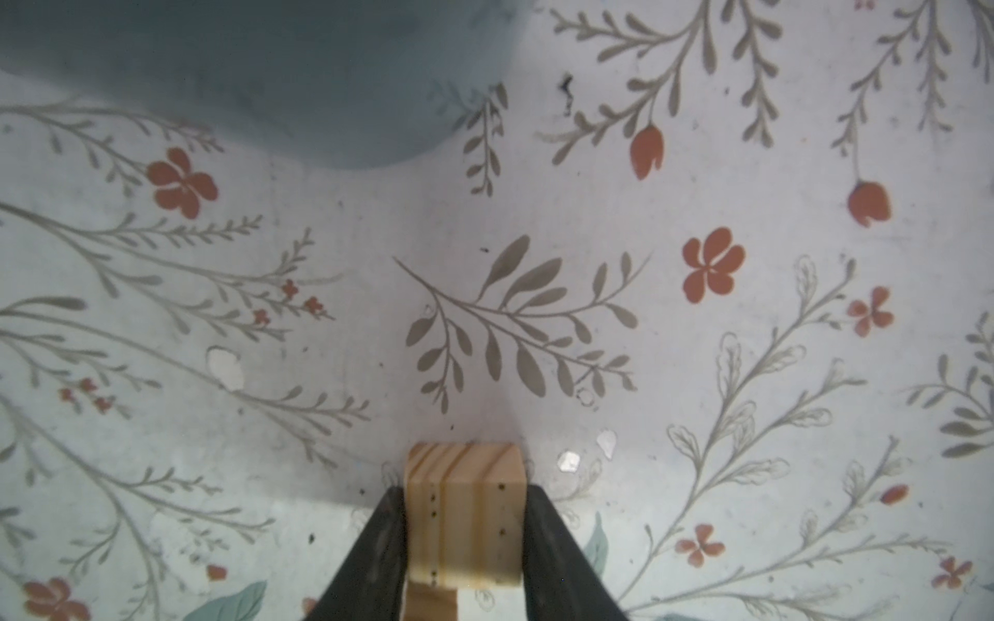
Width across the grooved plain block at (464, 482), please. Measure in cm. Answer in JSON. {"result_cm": 2.8}
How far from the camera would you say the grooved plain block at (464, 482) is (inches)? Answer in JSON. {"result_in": 3.2}
